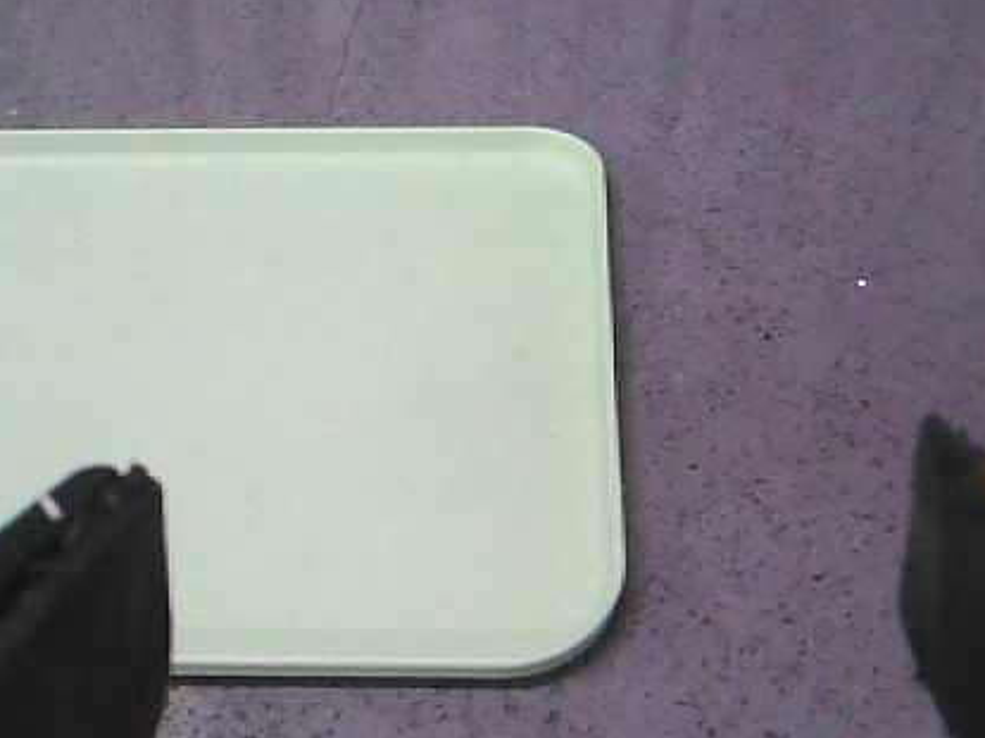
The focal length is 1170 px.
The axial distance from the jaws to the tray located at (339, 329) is 0.291 m.
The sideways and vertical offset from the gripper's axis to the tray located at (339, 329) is 0.066 m to the left and 0.118 m down.
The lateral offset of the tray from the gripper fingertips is 0.066 m to the left.
